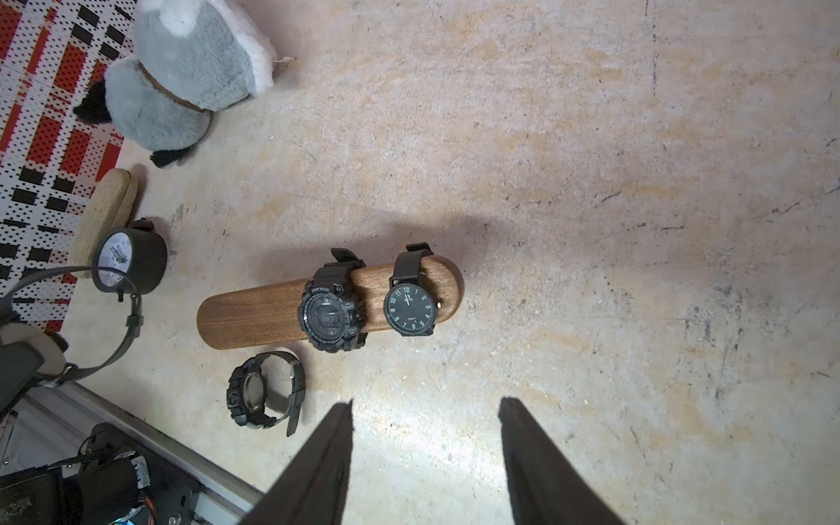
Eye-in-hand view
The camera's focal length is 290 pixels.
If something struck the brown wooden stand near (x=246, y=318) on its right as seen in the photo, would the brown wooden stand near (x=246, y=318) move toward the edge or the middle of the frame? the edge
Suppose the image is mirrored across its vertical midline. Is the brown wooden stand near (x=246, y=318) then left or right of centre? right
